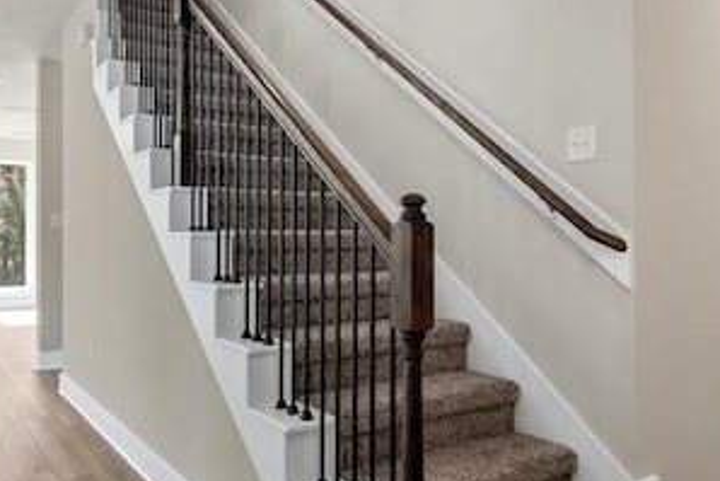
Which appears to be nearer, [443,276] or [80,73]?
[443,276]

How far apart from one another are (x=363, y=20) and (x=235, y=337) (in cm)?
188

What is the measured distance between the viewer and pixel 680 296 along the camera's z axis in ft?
8.15

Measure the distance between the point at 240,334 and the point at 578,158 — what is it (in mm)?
1360

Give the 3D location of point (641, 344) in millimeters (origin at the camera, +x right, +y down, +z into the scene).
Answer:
(939, 356, 2330)

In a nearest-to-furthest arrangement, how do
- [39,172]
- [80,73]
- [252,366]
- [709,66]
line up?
[252,366] < [709,66] < [80,73] < [39,172]

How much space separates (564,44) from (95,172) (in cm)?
279

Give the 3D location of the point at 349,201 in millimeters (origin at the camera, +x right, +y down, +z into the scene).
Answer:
(-36, -101, 1864)

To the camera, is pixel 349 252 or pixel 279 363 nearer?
pixel 279 363

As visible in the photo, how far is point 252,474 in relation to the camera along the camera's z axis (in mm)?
2269

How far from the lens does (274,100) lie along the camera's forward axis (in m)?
2.21

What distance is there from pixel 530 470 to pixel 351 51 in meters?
2.25

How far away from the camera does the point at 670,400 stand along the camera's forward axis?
2436 millimetres

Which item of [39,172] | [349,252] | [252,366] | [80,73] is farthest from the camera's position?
[39,172]

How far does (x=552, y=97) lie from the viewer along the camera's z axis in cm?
257

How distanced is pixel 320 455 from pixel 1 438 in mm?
2684

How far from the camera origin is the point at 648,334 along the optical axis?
2357mm

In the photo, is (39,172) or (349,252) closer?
(349,252)

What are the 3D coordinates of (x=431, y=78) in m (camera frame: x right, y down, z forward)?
(0.30, -0.71, 3.07)

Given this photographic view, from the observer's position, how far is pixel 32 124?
9.24 meters

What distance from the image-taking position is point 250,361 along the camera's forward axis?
2206mm

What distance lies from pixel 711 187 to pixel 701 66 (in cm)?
44

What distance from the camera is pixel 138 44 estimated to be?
371cm
